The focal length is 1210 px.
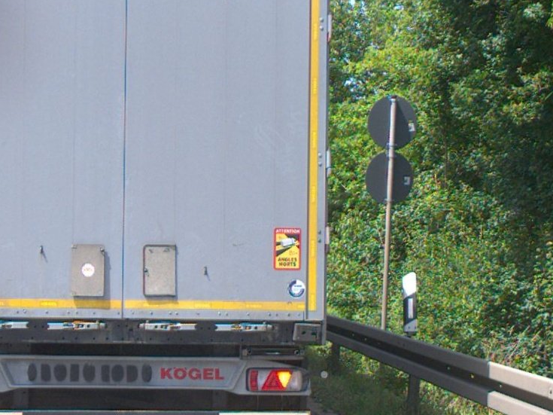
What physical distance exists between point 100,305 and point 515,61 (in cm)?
843

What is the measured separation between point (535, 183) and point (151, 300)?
29.9 ft

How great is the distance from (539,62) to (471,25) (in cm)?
91

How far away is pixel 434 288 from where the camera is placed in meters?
18.2

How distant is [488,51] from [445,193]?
18.8ft

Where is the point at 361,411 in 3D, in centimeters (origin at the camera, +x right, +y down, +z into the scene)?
(76, 176, 1099)

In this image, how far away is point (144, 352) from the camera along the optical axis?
1170 centimetres

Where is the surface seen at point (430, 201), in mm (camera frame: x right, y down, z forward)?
(2482, -89, 19941)

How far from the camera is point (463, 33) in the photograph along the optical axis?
657 inches

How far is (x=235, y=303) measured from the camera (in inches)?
294

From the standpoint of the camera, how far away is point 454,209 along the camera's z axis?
19843 mm

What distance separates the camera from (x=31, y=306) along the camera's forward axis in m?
7.29

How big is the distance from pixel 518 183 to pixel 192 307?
28.9 ft

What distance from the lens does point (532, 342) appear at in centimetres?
1469

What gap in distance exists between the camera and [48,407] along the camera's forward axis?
8.21m

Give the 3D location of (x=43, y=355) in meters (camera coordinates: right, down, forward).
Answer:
(-1.74, 1.05, 8.91)

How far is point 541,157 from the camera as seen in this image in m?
15.4

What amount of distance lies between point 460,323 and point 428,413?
4.65 m

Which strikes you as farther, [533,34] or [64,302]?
[533,34]
